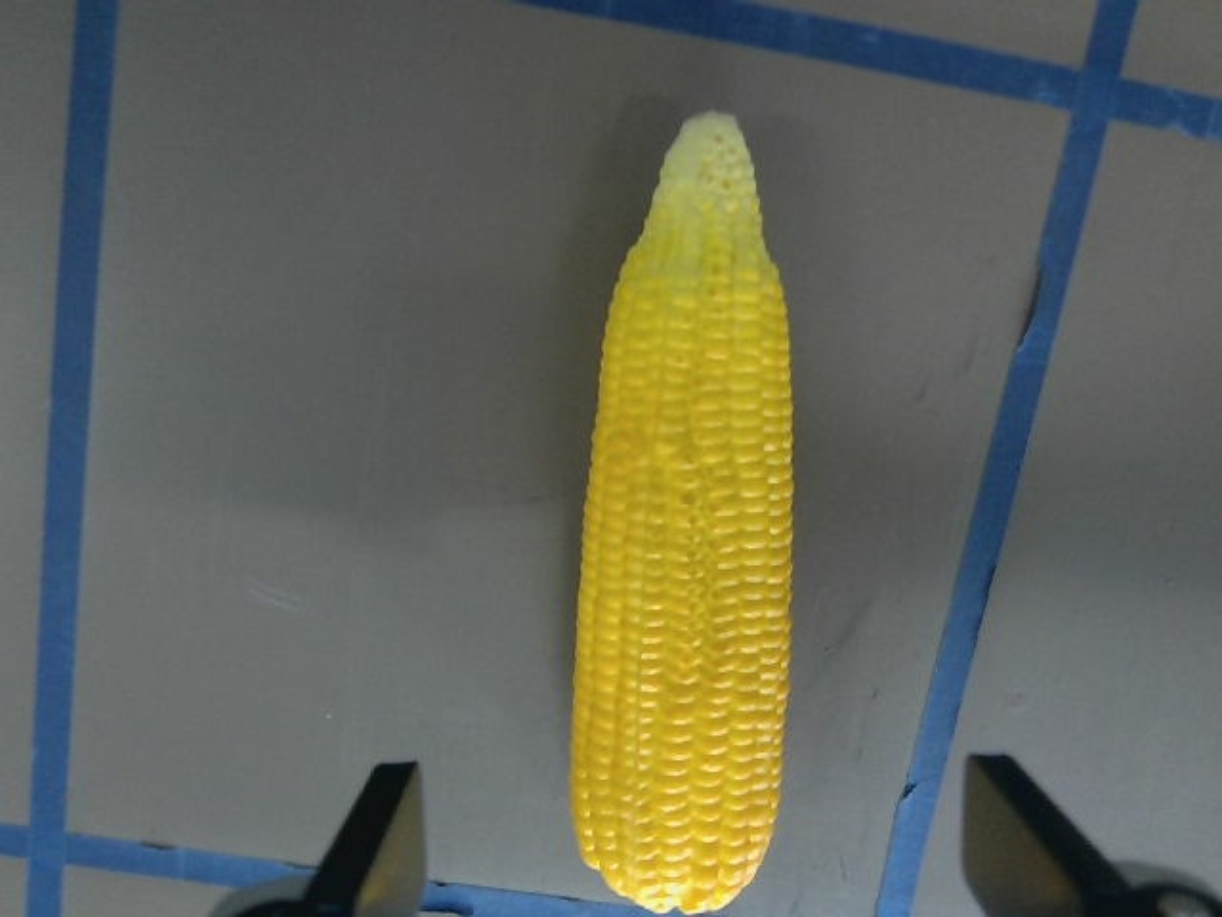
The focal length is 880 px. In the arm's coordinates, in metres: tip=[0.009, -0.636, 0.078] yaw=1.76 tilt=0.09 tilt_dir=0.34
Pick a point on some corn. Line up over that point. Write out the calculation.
Corn: at (680, 682)
Spot straight below the gripper: (670, 694)
Gap right in the image ≈ 0.002 m
Gap up in the image ≈ 0.003 m
Image right, in the arm's axes = (cos(yaw), sin(yaw)) = (cos(1.76), sin(1.76)) = (-0.188, 0.982)
Image up, in the arm's axes = (-sin(yaw), cos(yaw)) = (-0.982, -0.188)
Move = gap right × image right + gap up × image up = 0.002 × (-0.188, 0.982) + 0.003 × (-0.982, -0.188) = (-0.003, 0.001) m
Target = tip + move = (0.009, -0.636) + (-0.003, 0.001) = (0.006, -0.635) m
Distance to move = √((-0.003)² + 0.001²) = 0.003 m
Lined up to begin with (within 0.02 m)? 0.003 < 0.02, so yes
